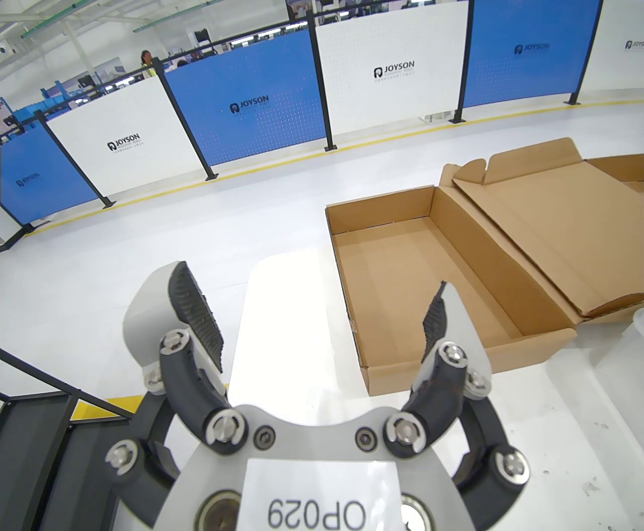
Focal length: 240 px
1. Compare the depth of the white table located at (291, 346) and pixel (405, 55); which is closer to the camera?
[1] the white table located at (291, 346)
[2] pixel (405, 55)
1
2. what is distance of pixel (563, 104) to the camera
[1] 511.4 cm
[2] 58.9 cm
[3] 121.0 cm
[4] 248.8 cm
4
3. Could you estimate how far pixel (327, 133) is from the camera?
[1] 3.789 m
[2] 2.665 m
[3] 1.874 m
2
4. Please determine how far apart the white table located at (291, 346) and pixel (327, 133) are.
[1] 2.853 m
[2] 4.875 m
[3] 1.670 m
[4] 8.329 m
1
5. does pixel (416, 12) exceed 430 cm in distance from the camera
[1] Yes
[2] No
2
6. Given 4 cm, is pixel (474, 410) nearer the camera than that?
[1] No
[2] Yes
1
